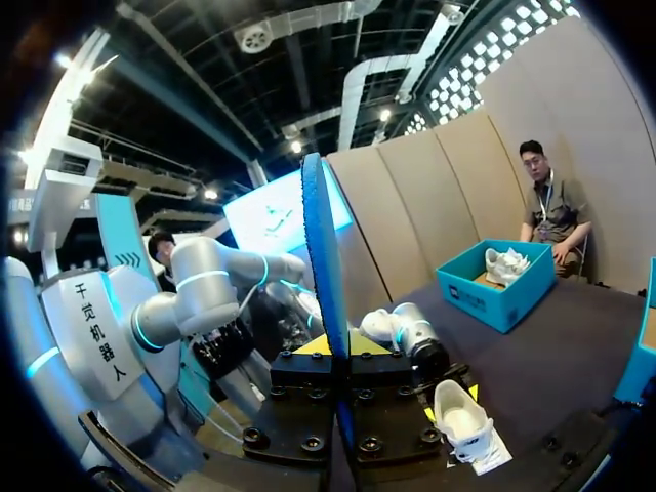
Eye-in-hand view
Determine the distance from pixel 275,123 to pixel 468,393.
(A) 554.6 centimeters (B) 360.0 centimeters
A
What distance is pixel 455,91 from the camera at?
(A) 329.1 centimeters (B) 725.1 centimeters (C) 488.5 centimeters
A
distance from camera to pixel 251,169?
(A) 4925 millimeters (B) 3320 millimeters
A
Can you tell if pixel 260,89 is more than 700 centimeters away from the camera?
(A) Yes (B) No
B
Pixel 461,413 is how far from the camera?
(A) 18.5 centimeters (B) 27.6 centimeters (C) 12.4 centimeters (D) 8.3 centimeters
B
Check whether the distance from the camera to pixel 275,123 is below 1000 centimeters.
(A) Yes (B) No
A
